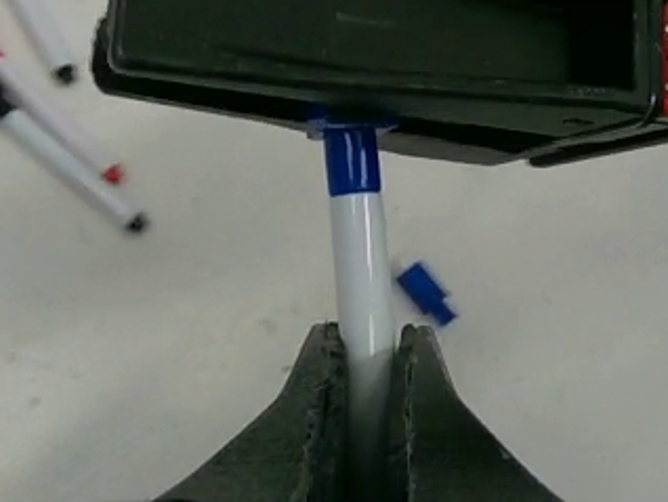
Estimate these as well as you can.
Q1. Depth of the spot at pixel x=576, y=316 minus depth of the spot at pixel x=286, y=99, in mm?
A1. around 307mm

Q2. What is the direct line distance between the spot at pixel x=631, y=229 and the spot at pixel x=576, y=316, in mm?
A2. around 80mm

Q3. The spot at pixel x=526, y=303 is how far from the spot at pixel x=356, y=484, in mm?
A3. around 356mm

Q4. How do the spot at pixel x=631, y=229 and the spot at pixel x=356, y=484 compare, which is closer to the camera?
A4. the spot at pixel x=356, y=484

